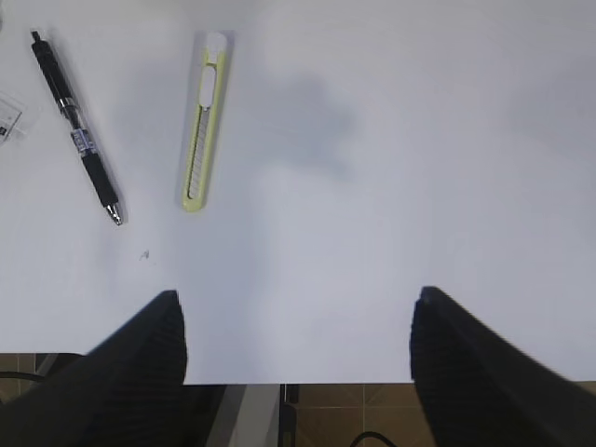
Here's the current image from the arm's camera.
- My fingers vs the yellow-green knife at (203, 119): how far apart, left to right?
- Maybe 6.1 centimeters left.
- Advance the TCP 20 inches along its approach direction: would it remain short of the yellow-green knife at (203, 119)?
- No
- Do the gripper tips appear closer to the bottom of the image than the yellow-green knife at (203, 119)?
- Yes.
